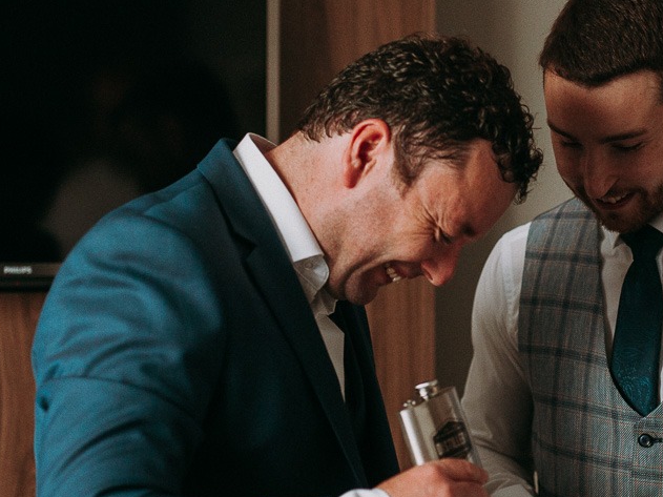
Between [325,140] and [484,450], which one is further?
[484,450]

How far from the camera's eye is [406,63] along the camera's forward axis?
1.16 meters

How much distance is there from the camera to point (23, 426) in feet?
7.41

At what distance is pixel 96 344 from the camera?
103 cm

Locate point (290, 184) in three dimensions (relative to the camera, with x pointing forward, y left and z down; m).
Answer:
(1.21, 0.04, -0.06)

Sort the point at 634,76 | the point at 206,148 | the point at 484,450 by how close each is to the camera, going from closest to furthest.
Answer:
the point at 634,76
the point at 484,450
the point at 206,148

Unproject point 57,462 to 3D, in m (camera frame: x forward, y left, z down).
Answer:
(1.01, 0.20, 0.16)

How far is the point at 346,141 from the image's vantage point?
117 cm

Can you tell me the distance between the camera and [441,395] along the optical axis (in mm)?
1084

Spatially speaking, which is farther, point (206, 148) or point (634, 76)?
point (206, 148)

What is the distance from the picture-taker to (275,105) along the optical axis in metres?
2.30

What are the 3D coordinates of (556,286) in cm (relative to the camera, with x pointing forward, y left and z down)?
(162, -28, 5)

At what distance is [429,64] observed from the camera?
1.16 metres

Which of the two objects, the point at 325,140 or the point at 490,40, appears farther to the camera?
the point at 490,40

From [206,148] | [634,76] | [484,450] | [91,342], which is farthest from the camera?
[206,148]

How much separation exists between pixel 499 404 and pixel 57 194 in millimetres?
887

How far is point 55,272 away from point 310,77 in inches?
22.2

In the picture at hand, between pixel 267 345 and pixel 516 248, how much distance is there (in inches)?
26.2

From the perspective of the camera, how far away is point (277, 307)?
1.13m

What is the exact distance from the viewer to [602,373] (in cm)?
152

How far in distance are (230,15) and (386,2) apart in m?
0.30

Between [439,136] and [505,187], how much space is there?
0.33 ft

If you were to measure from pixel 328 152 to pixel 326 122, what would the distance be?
3cm
